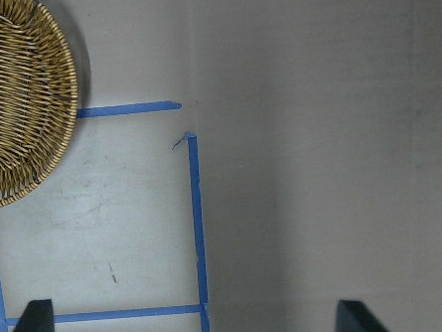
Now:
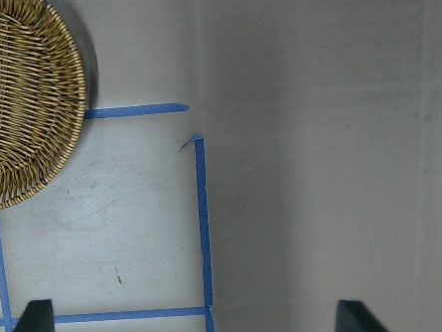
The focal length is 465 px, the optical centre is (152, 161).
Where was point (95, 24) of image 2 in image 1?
[87, 23]
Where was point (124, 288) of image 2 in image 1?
[119, 287]
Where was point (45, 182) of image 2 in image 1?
[38, 181]
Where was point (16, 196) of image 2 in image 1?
[9, 196]
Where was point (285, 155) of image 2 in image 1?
[278, 152]
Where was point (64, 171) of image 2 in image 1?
[57, 170]
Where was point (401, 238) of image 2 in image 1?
[395, 233]
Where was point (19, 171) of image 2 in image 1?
[12, 171]
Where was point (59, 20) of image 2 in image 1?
[50, 19]
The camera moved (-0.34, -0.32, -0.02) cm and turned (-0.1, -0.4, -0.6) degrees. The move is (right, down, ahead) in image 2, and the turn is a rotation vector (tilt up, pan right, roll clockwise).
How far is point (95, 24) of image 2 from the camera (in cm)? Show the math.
In image 1: (87, 23)
Lens distortion: small
With the camera's turn undone = (87, 23) rotated by (0.1, 0.4, 0.6) degrees = (92, 22)
Parallax in x = 92 - 95 = -3 px, too small to triangulate
Estimated depth: about 48.6 cm
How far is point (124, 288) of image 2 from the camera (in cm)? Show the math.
In image 1: (119, 287)
Lens distortion: small
With the camera's turn undone = (119, 287) rotated by (0.1, 0.4, 0.6) degrees = (121, 286)
Parallax in x = 121 - 124 = -3 px, too small to triangulate
Estimated depth: about 54.5 cm
